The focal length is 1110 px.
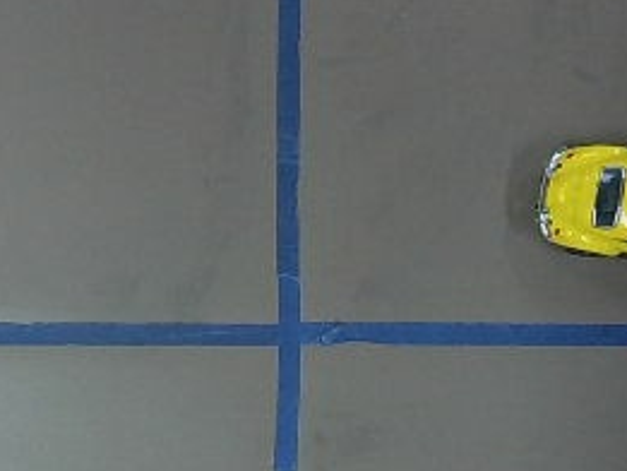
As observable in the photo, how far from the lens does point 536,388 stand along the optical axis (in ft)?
1.676

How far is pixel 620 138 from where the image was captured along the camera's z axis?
51.4 cm

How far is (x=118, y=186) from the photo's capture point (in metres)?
0.497

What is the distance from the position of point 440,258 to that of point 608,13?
13.0cm

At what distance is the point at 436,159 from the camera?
19.99 inches

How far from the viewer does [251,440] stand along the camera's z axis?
0.501m

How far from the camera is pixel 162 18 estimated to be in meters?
0.498

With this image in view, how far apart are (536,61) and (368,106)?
0.253ft

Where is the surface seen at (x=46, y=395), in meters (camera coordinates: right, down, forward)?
(-0.121, 0.072, 0.494)

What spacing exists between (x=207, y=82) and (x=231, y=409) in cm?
14.7

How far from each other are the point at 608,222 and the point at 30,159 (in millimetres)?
253

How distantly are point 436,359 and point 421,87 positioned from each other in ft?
0.399

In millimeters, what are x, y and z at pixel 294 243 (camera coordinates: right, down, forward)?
(-9, 4, 503)

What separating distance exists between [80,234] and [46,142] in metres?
0.043

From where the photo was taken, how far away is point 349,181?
0.505 m

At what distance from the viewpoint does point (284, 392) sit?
0.502 m

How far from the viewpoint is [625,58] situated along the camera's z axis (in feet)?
1.686

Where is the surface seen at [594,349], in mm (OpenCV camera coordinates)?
(128, 52, 513)
